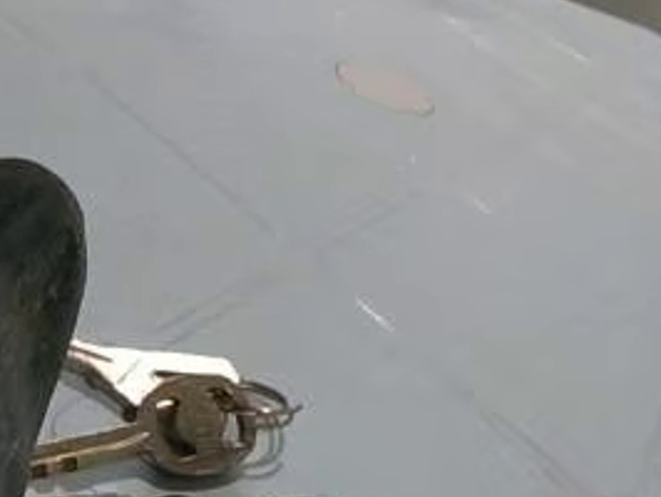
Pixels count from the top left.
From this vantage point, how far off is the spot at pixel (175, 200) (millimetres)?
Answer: 298 mm
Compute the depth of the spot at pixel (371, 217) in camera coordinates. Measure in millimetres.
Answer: 340 mm
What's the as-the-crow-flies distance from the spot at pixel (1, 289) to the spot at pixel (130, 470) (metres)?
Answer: 0.127 m
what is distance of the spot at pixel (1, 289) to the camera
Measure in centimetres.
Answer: 7.8 cm
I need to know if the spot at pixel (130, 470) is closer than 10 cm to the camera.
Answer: no
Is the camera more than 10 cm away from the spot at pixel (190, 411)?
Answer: yes
